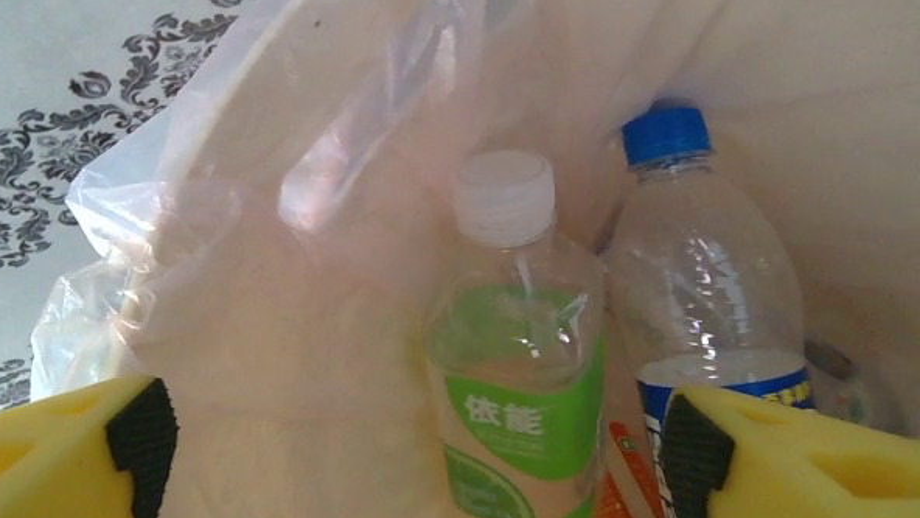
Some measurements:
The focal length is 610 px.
Sliding the blue Pocari Sweat bottle at (707, 304) over to the blue label at (787, 389) would move it in the image in this vertical direction: down.
As viewed by the camera, the gripper fingers sit, relative to the blue label at (787, 389), on the left.
to line up with the gripper, the blue Pocari Sweat bottle at (707, 304) should go in the frame to the left.
